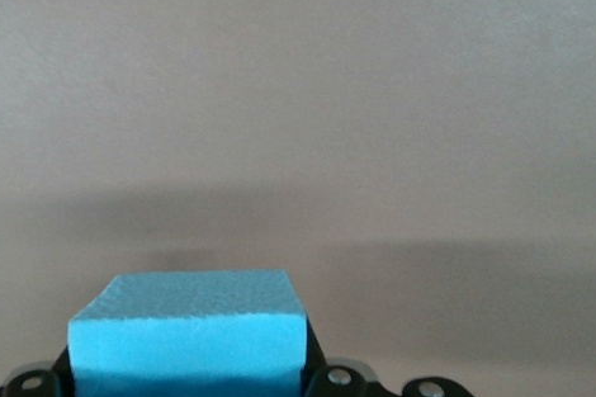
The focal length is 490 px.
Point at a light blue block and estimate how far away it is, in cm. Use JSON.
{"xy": [187, 359], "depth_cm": 11.4}
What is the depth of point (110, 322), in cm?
11.4
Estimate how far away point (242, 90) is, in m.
0.284
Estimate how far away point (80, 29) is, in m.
0.308
